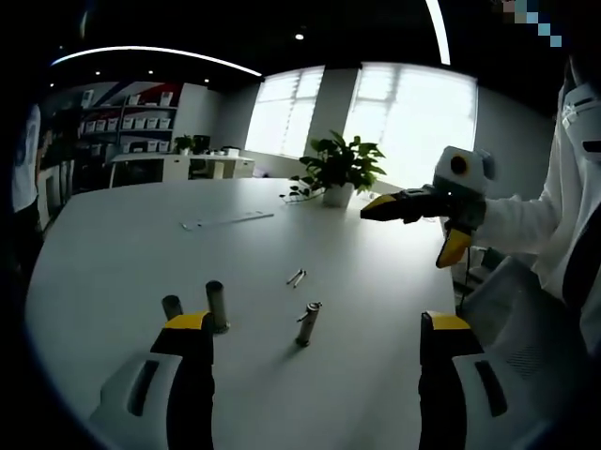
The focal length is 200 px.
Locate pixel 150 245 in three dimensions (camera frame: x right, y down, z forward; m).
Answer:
(-0.325, 0.032, 0.299)

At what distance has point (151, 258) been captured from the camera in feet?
0.877

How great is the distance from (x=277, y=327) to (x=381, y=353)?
5.50 inches

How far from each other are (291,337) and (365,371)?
3.94 inches

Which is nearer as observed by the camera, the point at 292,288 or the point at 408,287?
the point at 292,288

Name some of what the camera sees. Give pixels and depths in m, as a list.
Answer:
- pin (307,323): 0.195 m
- flat strip (226,220): 0.504 m
- potted plant (340,169): 0.866 m

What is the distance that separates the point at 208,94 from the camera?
3.875 meters

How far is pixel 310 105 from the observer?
115.47 inches

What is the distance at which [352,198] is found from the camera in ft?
4.268

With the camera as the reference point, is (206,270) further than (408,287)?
No

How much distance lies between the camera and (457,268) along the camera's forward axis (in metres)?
1.935

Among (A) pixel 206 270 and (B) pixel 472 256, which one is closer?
(A) pixel 206 270

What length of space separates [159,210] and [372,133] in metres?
2.655

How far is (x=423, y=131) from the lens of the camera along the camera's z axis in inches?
79.70

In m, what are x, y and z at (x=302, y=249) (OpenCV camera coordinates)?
(-0.023, 0.047, 0.448)

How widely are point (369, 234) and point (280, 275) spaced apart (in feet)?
1.339

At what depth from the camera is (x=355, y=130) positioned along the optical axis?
2.551m

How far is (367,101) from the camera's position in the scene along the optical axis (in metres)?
2.350
